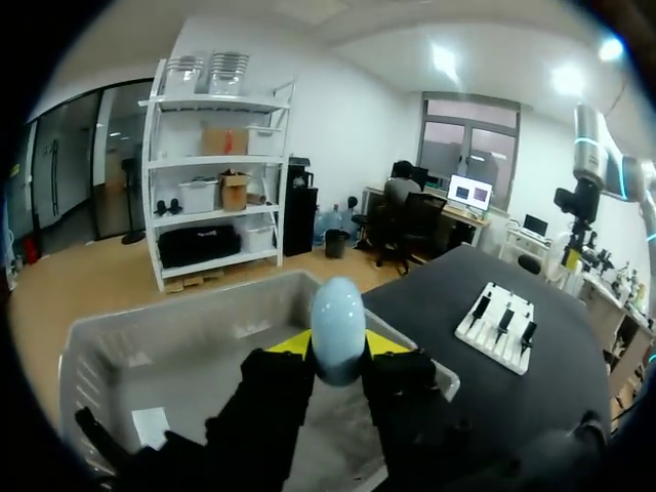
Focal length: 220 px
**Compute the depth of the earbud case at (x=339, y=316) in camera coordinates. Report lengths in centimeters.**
About 9.5 centimeters

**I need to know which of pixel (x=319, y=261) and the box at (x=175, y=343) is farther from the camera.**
Pixel (x=319, y=261)

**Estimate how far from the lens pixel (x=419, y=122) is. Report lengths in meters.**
About 2.851 meters

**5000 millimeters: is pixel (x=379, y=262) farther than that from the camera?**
No

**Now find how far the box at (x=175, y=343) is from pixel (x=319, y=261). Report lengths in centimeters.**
About 199.4 centimeters

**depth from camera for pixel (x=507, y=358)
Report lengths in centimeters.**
About 23.3 centimeters

